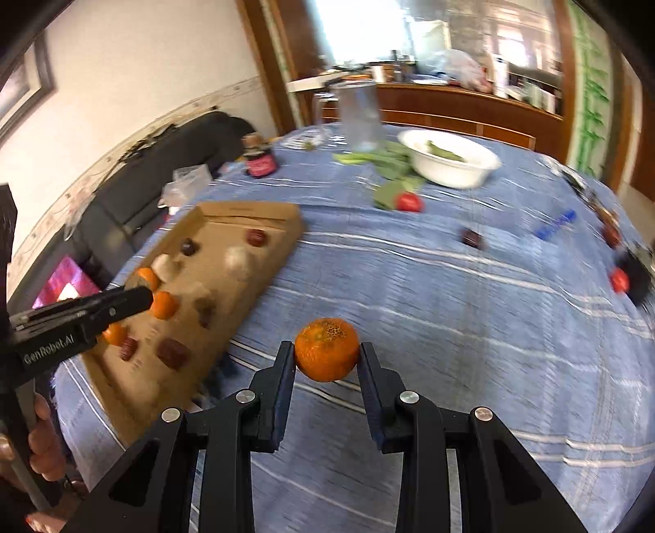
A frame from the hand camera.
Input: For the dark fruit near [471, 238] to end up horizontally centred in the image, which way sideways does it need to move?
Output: Left.
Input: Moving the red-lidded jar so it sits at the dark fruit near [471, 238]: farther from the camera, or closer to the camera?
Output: Closer.
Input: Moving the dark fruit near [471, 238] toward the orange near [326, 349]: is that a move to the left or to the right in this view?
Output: Left.
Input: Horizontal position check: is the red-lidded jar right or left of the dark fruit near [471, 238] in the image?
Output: Left.
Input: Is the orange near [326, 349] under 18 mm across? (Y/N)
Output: N.
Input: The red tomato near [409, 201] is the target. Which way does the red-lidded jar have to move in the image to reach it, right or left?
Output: Right.
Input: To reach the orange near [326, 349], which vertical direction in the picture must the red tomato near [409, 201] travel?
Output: Down.
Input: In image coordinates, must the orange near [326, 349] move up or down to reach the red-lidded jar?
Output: Up.
